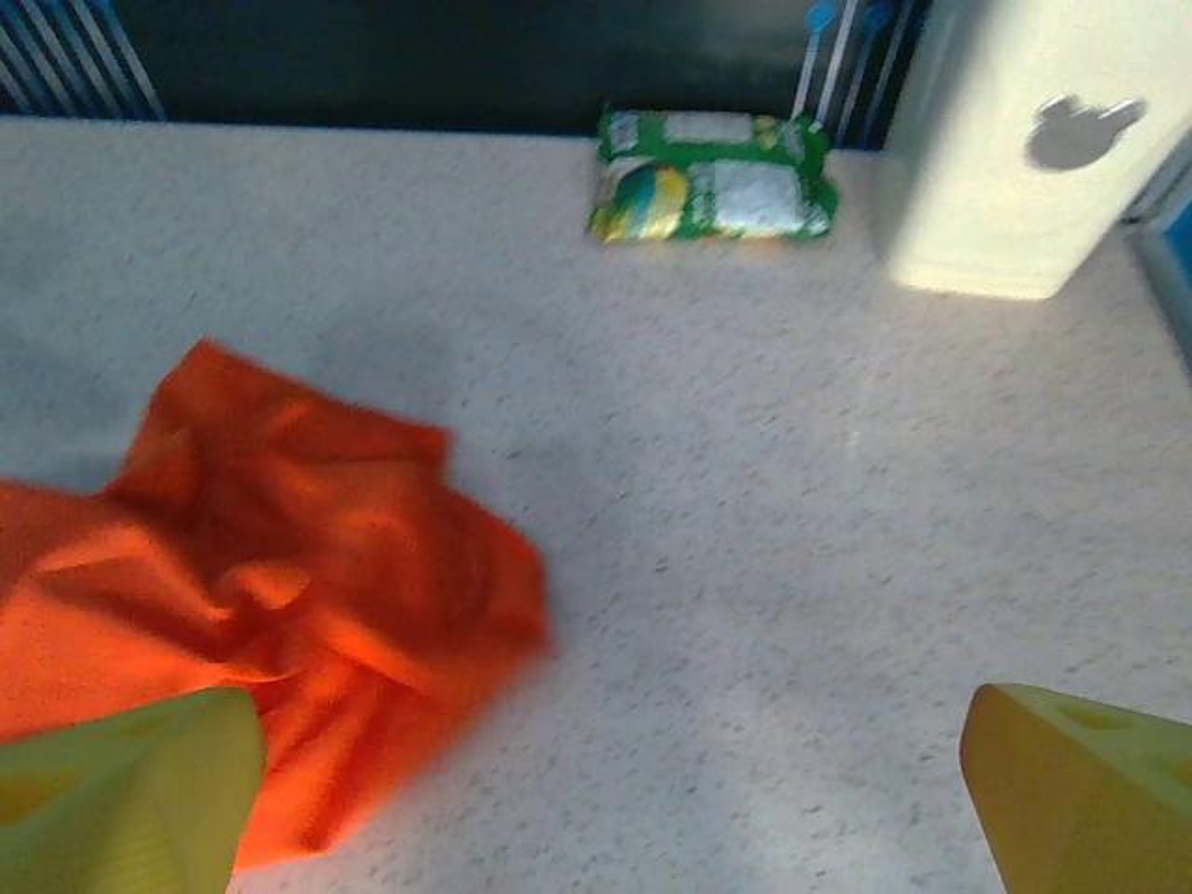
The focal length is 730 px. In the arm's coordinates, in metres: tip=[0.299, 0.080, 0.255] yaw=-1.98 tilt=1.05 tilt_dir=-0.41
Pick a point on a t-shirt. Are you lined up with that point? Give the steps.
T-shirt: at (280, 559)
Where the gripper would land if lowered vertically: (604, 874)
Error right in the picture ≈ -0.138 m
Error up in the picture ≈ 0.114 m
Picture right, in the arm's axes = (cos(yaw), sin(yaw)) = (cos(-1.98), sin(-1.98)) = (-0.398, -0.917)
Picture up, in the arm's axes = (-sin(yaw), cos(yaw)) = (0.917, -0.398)
Move = error right · picture right + error up · picture up = -0.138 · (-0.398, -0.917) + 0.114 · (0.917, -0.398) = (0.159, 0.081) m
Goal = tip + move = (0.299, 0.080) + (0.159, 0.081) = (0.458, 0.161) m
Distance to move = √(0.159² + 0.081²) = 0.178 m
Lined up (within 0.02 m)? 0.178 ≥ 0.02, so no
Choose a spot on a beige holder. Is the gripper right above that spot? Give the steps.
Beige holder: at (1015, 149)
Where the gripper would land if lowered vertically: (604, 874)
Error right in the picture ≈ 0.215 m
Error up in the picture ≈ 0.318 m
Picture right, in the arm's axes = (cos(yaw), sin(yaw)) = (cos(-1.98), sin(-1.98)) = (-0.398, -0.917)
Picture up, in the arm's axes = (-sin(yaw), cos(yaw)) = (0.917, -0.398)
Move = error right · picture right + error up · picture up = 0.215 · (-0.398, -0.917) + 0.318 · (0.917, -0.398) = (0.206, -0.324) m
Goal = tip + move = (0.299, 0.080) + (0.206, -0.324) = (0.505, -0.244) m
Distance to move = √(0.206² + (-0.324)²) = 0.384 m
Lined up (within 0.02 m)? 0.384 ≥ 0.02, so no
